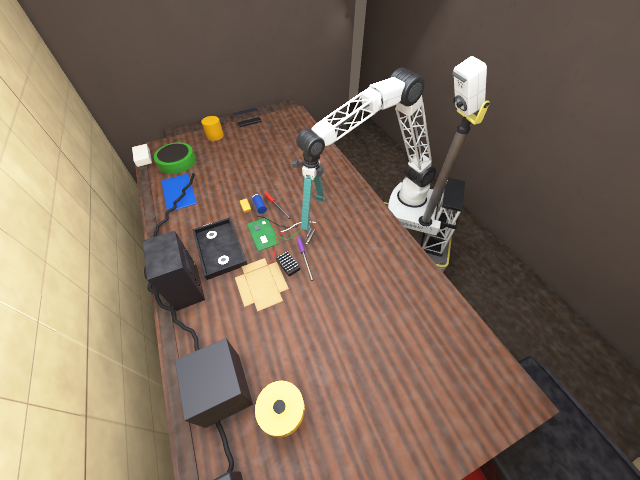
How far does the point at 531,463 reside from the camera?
1342 millimetres

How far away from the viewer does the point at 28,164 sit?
1.32 metres

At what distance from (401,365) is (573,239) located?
5.667ft

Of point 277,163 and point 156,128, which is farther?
point 156,128

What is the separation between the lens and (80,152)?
6.295 feet

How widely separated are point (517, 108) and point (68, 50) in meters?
3.20

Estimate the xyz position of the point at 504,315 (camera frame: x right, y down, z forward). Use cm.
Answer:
(138.4, 56.6, 221.7)

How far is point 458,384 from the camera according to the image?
1.22 m

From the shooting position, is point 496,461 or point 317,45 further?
point 317,45

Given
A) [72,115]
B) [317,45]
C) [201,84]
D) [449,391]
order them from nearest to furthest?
1. [449,391]
2. [72,115]
3. [201,84]
4. [317,45]

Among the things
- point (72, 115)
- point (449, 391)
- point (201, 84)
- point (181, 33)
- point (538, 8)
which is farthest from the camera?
point (201, 84)

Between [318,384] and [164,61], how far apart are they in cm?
262.1

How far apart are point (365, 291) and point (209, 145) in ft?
5.38

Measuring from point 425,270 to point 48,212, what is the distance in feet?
5.96

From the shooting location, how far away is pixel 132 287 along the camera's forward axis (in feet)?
6.39

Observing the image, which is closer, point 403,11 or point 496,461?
point 496,461

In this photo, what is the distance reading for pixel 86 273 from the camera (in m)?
1.46

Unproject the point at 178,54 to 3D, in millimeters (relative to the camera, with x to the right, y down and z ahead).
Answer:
(-1129, -1480, 2358)

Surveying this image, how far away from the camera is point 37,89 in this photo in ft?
5.44

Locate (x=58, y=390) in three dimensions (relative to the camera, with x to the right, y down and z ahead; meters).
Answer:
(-0.901, 0.518, 1.018)

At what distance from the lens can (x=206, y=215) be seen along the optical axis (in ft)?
5.92

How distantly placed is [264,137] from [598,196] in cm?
228.3

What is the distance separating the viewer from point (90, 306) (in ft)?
4.57
